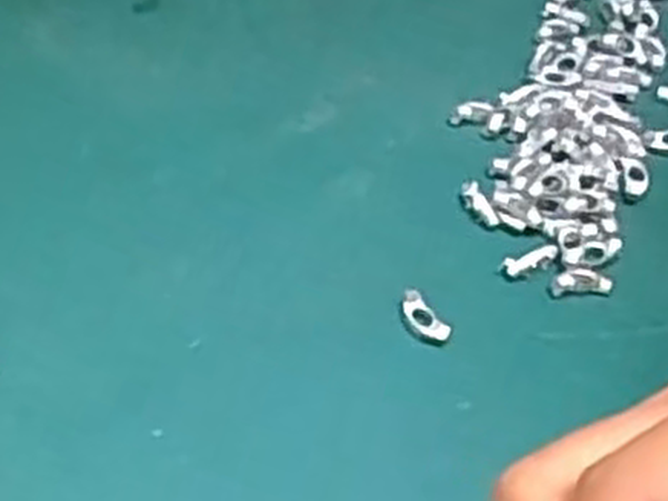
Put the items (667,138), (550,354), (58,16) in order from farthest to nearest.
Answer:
1. (58,16)
2. (667,138)
3. (550,354)

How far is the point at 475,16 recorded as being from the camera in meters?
0.50

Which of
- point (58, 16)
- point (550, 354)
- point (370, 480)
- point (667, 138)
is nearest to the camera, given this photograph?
point (370, 480)

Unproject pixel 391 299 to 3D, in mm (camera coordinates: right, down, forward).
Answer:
(19, 17, 384)

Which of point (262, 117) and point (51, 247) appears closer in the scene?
point (51, 247)

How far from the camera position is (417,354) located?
0.37m

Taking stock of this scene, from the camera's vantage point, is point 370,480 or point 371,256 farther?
point 371,256

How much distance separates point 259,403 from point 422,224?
0.10m

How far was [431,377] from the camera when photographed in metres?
0.36

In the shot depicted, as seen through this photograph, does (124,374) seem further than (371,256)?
No

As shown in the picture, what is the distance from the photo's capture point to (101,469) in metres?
0.34

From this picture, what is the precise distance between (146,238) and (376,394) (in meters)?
0.10

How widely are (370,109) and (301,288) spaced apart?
0.323 ft

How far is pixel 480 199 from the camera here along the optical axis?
0.41 meters

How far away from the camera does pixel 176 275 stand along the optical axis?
390 mm

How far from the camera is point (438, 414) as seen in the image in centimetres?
35.6

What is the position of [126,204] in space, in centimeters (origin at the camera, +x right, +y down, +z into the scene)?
(-7.7, -1.7, 41.1)

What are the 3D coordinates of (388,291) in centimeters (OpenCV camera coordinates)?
(1.8, 1.4, 38.6)

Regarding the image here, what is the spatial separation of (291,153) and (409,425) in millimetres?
131

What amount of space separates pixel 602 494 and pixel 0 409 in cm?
22.1

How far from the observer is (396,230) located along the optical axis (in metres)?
0.41

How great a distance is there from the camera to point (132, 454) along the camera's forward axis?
0.34 metres

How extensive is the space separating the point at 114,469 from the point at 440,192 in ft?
0.53
